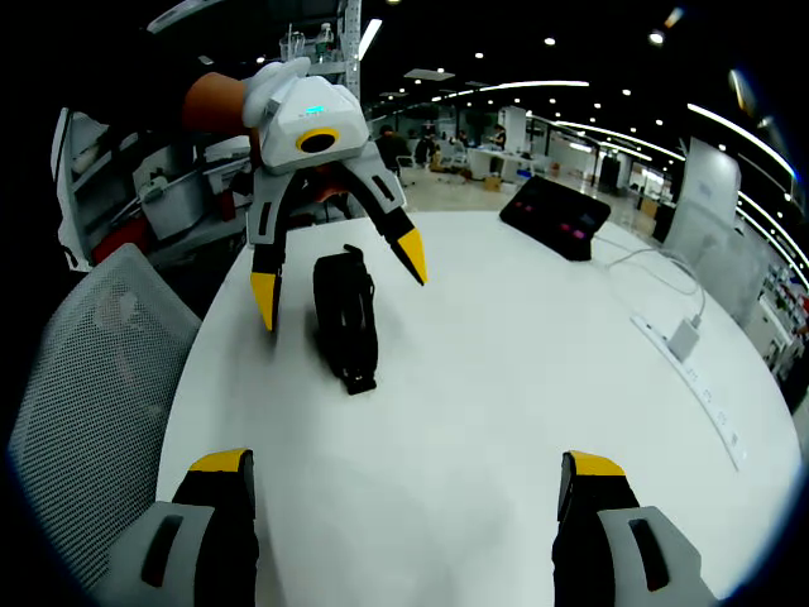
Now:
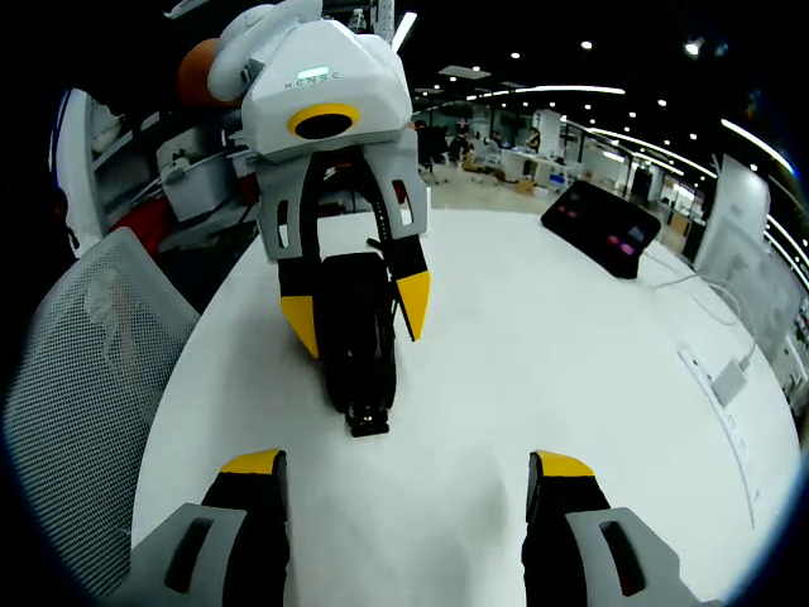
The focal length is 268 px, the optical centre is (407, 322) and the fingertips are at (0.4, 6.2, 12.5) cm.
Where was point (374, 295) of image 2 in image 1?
[356, 281]
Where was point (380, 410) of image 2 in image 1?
[368, 372]
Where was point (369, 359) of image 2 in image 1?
[357, 330]
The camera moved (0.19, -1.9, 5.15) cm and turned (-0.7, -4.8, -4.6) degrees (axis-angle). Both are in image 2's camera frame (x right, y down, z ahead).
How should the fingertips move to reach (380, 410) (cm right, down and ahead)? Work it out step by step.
Same point in image 1: (368, 372)
Lens distortion: small
Corrected for the turn = (368, 372) rotated by (0.7, 4.8, 4.6) degrees = (387, 366)
Shift in y = 366 − 410 = -44 px
Pixels from centre = 366 − 322 = 44 px
Depth = (focal length × move down − pixels from centre × move ahead) ÷ shift = (268 × (-1.9) − 44 × 5.15) ÷ (-44) = (-509.2 − 226.6) ÷ (-44) = -735.8 ÷ (-44) = 16.7 cm
Right of the camera ≈ -1.8 cm
Down from the camera ≈ 5.7 cm
From the fingertips = (right, down, depth) − fingertips = (-1.8, 5.7, 16.7) − (0.4, 6.2, 12.5) = (-2.2, -0.5, 4.2) cm
If I closed now, would that point be between the fingertips? no
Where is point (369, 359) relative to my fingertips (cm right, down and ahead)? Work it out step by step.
Same point in image 1: (357, 330)
Lens distortion: small
Corrected for the turn = (357, 330) rotated by (0.7, 4.8, 4.6) degrees = (380, 324)
Shift in y = 324 − 359 = -35 px
Pixels from centre = 324 − 322 = 2 px
Depth = (focal length × move down − pixels from centre × move ahead) ÷ shift = (268 × (-1.9) − 2 × 5.15) ÷ (-35) = (-509.2 − 10.3) ÷ (-35) = -519.5 ÷ (-35) = 14.8 cm
Right of the camera = (x − centre x) × depth ÷ focal length = (369 − 407) × 14.8 ÷ 268 = -2.1 cm
Down from the camera = (y − centre y) × depth ÷ focal length = (359 − 322) × 14.8 ÷ 268 = 2.0 cm
From the fingertips = (right, down, depth) − fingertips = (-2.1, 2.0, 14.8) − (0.4, 6.2, 12.5) = (-2.5, -4.2, 2.3) cm
If I closed now, would that point be between the fingertips? no
